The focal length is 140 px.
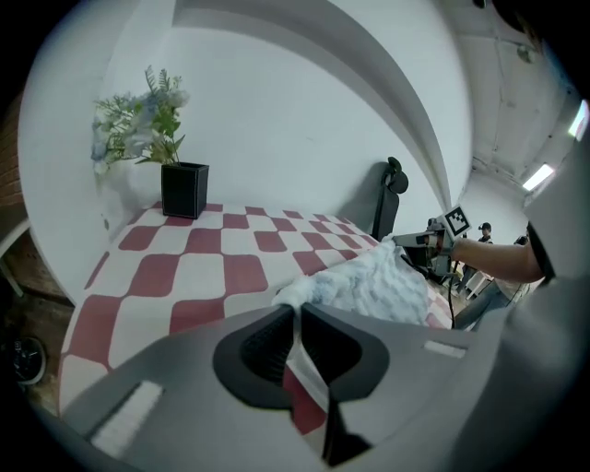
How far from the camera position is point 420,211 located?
4.560ft

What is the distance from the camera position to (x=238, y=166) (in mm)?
416

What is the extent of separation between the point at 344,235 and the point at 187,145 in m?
0.595

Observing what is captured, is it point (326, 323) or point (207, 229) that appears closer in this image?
point (326, 323)

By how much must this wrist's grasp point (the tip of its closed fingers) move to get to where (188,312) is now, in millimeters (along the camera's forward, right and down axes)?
(19, -134, 40)

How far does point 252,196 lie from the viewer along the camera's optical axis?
0.491 m

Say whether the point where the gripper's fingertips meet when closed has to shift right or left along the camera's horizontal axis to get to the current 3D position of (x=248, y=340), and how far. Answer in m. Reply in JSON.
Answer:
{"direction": "left", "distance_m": 0.031}

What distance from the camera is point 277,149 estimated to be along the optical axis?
1.447 ft

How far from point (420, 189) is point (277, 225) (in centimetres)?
157.8

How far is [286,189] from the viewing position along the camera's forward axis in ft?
1.758

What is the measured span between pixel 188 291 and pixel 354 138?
0.767m

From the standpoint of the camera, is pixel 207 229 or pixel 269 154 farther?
pixel 269 154

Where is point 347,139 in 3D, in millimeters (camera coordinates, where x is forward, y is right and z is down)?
(524, 233, -423)

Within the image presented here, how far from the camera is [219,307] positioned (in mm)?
152

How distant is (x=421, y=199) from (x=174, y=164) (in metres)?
1.992

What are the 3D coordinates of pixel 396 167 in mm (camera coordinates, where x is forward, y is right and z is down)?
(570, 518, -343)

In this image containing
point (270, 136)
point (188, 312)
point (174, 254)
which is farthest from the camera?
point (270, 136)

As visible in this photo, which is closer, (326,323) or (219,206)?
(326,323)

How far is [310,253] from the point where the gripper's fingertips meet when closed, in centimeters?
21.5

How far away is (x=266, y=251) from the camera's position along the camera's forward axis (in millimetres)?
281

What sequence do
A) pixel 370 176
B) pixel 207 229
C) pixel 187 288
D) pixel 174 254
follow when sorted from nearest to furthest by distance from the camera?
1. pixel 187 288
2. pixel 174 254
3. pixel 207 229
4. pixel 370 176

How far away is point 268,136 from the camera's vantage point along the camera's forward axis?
40.5 centimetres

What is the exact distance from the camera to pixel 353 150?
1.863ft

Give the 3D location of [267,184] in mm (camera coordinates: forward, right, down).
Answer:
(494, -99, -186)

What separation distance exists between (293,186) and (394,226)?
116.3cm

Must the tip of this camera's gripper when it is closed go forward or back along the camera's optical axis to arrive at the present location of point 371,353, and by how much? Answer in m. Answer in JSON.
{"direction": "back", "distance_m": 0.066}
